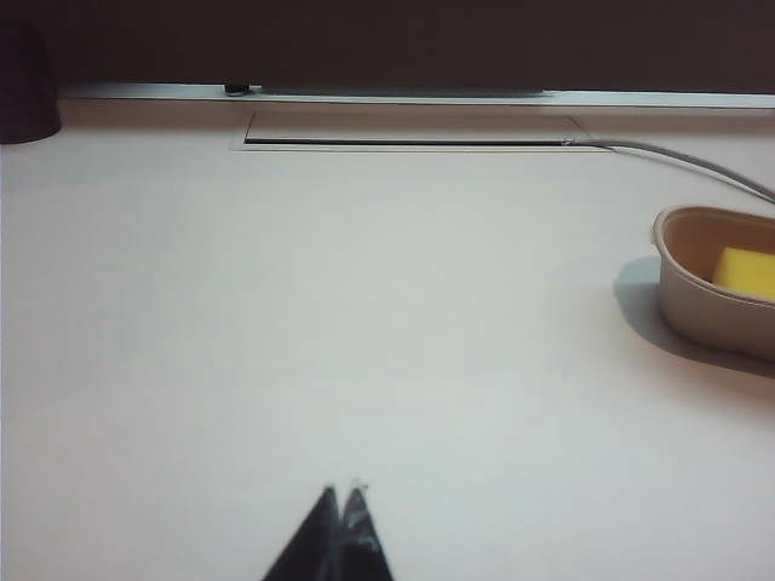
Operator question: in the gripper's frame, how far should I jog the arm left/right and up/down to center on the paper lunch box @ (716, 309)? It's 18.0 cm right and 7.4 cm down.
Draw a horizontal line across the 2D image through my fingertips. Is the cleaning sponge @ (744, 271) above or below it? The cleaning sponge @ (744, 271) appears above the fingertips in the 2D image.
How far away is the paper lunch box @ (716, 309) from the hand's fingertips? I estimate 27.6 cm.
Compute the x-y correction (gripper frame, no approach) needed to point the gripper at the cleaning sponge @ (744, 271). Go 21.3 cm right and 7.0 cm down.
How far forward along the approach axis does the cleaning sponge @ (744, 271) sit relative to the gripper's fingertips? Still 23.2 cm.
